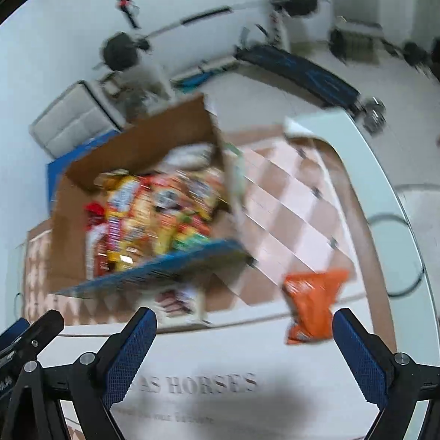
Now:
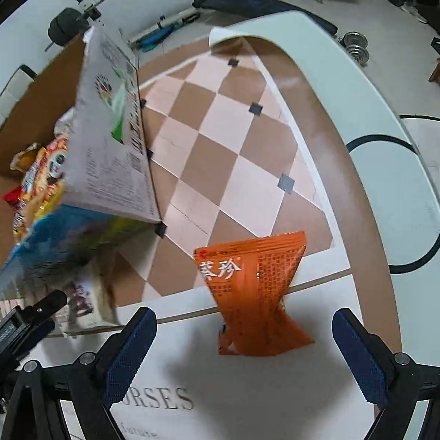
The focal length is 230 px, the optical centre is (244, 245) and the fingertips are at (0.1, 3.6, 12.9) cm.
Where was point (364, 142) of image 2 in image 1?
[378, 218]
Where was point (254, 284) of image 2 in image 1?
[320, 298]
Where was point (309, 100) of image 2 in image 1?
[347, 189]
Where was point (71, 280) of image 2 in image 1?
[173, 288]
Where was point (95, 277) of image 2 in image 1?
[197, 288]
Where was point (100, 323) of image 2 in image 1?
[199, 322]
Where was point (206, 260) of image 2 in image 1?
[291, 281]
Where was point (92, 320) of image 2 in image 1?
[190, 320]
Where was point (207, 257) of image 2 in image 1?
[292, 279]
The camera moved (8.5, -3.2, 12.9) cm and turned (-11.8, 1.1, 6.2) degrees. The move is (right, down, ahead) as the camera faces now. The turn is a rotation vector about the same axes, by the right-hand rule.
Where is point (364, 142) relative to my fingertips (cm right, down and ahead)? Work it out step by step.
Match in image 1: (378, 218)
Lens distortion: too large to triangulate
Depth ≈ 18.1 cm
Right of the camera ≈ 11.4 cm
Down from the camera ≈ -9.8 cm
Offset = (right, down, depth) - fingertips = (11.4, -9.8, 18.1) - (0.1, 3.6, 12.9) = (11.3, -13.4, 5.2) cm
Between the fingers? no
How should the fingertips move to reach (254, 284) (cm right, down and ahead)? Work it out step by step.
Match in image 1: (320, 298)
Lens distortion: too large to triangulate
Depth ≈ 15.5 cm
Right of the camera = (x - centre x) · depth / focal length = (254 - 244) · 15.5 / 230 = 0.7 cm
Down from the camera = (y - centre y) · depth / focal length = (284 - 245) · 15.5 / 230 = 2.6 cm
Offset = (right, down, depth) - fingertips = (0.7, 2.6, 15.5) - (0.1, 3.6, 12.9) = (0.6, -1.0, 2.6) cm
Between the fingers? no
